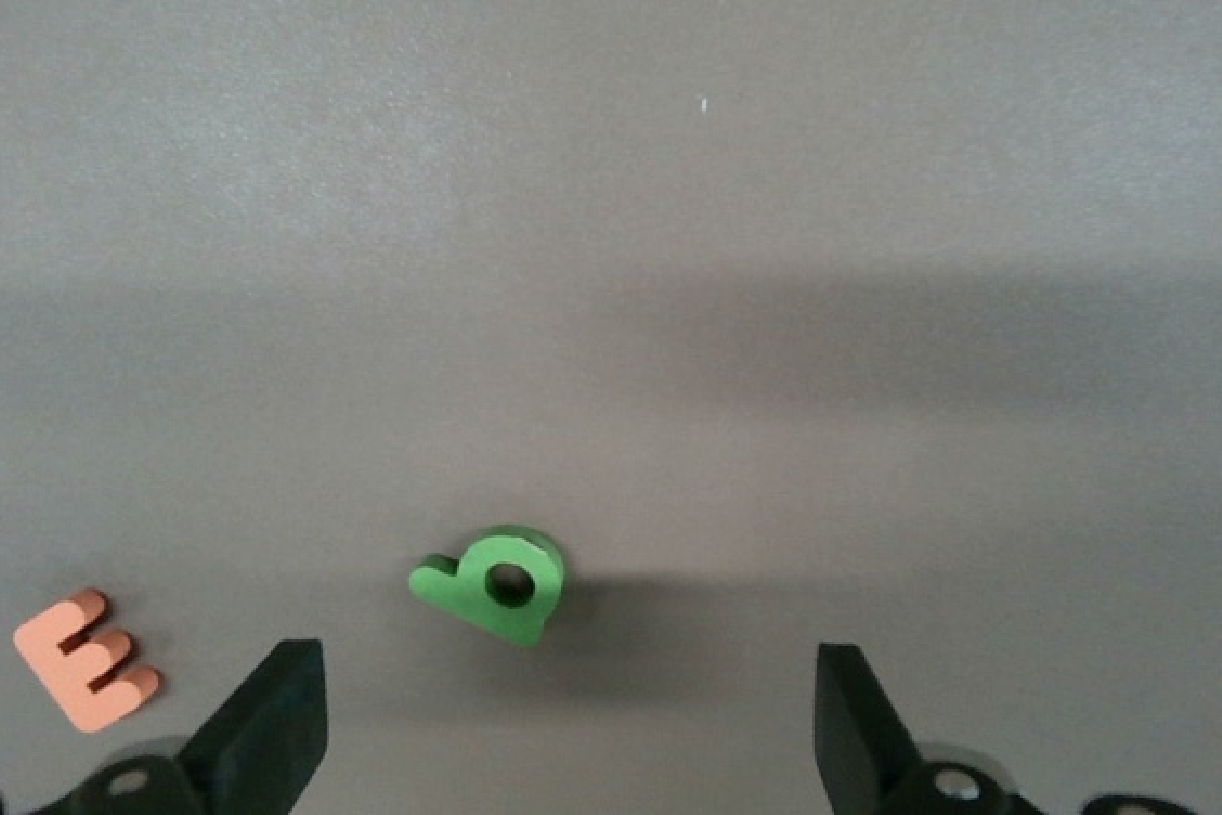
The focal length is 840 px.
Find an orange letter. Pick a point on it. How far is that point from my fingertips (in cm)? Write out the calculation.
Where the fingertips would meet: at (569, 690), depth: about 16.4 cm
Orange letter: at (85, 660), depth: about 20.1 cm
Ahead = object depth - fingertip depth = 20.1 - 16.4 = 3.7 cm
Right of the fingertips: about -11.9 cm
Down from the fingertips: about 0.7 cm
Total distance = sqrt(ahead^2 + right^2 + down^2) = sqrt(3.7^2 + (-11.9)^2 + 0.7^2) = 12.5 cm
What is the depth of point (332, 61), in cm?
18.1
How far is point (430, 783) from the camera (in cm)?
20.9
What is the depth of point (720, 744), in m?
0.204
